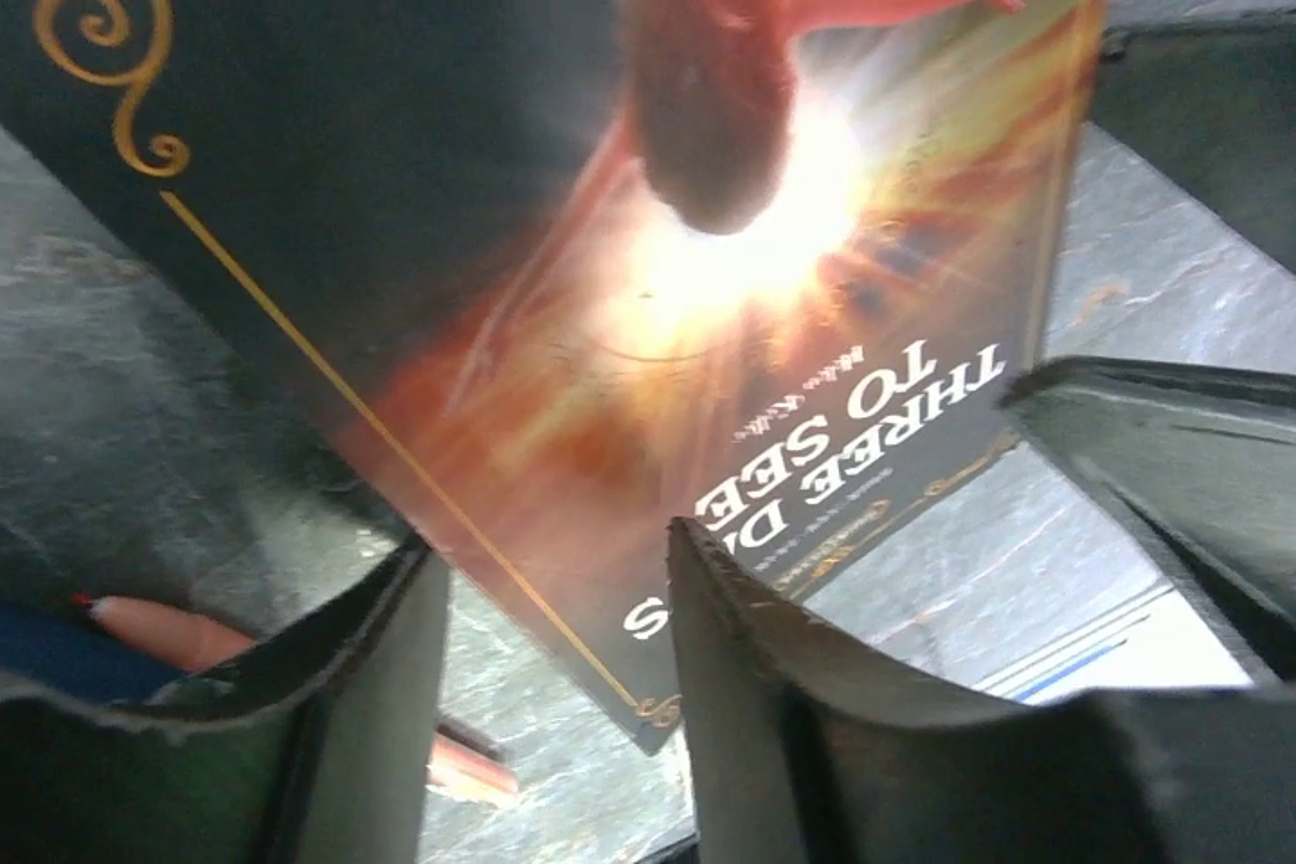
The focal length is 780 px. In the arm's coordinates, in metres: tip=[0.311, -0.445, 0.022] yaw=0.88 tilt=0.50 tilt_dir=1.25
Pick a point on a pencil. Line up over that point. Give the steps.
Pencil: pixel (179, 638)
Going straight down, the gripper lands at: (560, 531)
Error right in the image ≈ -0.068 m
Error up in the image ≈ 0.004 m
Image right, in the arm's axes = (cos(yaw), sin(yaw)) = (cos(0.88), sin(0.88)) = (0.637, 0.771)
Image up, in the arm's axes = (-sin(yaw), cos(yaw)) = (-0.771, 0.637)
Move = error right · image right + error up · image up = -0.068 · (0.637, 0.771) + 0.004 · (-0.771, 0.637) = (-0.046, -0.050) m
New position = tip + move = (0.311, -0.445) + (-0.046, -0.050) = (0.265, -0.495) m
Length of the move = √((-0.046)² + (-0.050)²) = 0.068 m
Lined up already (within 0.02 m)? 0.068 ≥ 0.02, so no
